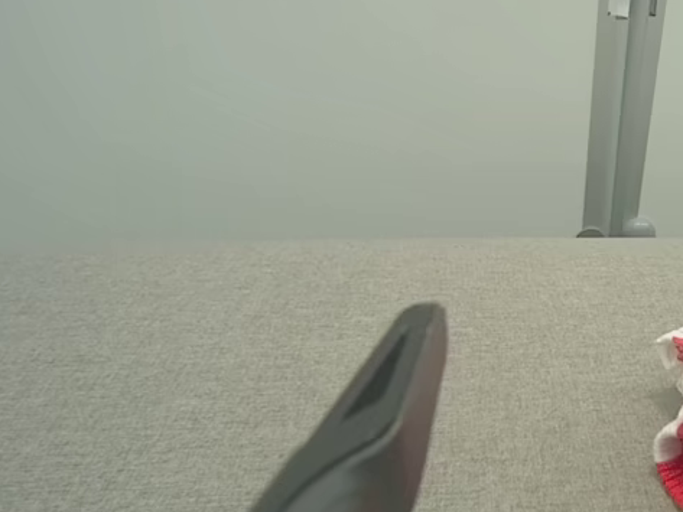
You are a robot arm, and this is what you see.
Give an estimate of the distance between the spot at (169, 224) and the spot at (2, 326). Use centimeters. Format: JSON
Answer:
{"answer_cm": 42.4}
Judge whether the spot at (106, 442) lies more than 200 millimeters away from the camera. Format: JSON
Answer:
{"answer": true}
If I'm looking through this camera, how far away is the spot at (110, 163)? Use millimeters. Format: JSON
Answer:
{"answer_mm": 815}
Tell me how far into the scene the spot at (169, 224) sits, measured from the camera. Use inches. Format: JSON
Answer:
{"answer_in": 32.7}
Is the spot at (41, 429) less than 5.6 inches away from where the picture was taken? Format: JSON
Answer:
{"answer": false}
